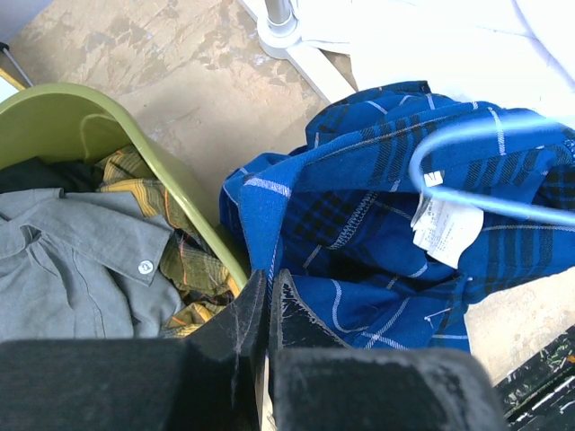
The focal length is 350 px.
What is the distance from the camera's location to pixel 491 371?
386 mm

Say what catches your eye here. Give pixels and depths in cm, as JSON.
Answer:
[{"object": "cloth", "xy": [359, 233], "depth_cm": 23.9}]

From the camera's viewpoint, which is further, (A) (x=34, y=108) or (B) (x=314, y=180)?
(A) (x=34, y=108)

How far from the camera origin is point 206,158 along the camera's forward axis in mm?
419

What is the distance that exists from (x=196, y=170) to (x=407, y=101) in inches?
9.77

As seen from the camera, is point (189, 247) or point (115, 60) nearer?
point (189, 247)

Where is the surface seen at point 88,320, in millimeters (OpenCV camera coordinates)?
(-184, 92, 313)

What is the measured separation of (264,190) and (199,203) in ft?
0.510

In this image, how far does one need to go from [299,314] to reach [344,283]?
13.2 centimetres

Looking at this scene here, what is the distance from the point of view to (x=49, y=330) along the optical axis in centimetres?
30.9

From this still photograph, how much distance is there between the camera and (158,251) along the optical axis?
0.979 feet

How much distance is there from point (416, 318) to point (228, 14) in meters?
0.405

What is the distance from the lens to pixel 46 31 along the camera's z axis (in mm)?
444

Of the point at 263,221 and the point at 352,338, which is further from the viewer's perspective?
the point at 352,338

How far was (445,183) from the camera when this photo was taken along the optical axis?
18.7 centimetres

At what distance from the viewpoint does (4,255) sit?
0.296 m

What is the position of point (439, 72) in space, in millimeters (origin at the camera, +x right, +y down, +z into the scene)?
(162, -160, 379)

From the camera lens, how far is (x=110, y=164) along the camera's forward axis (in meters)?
0.338
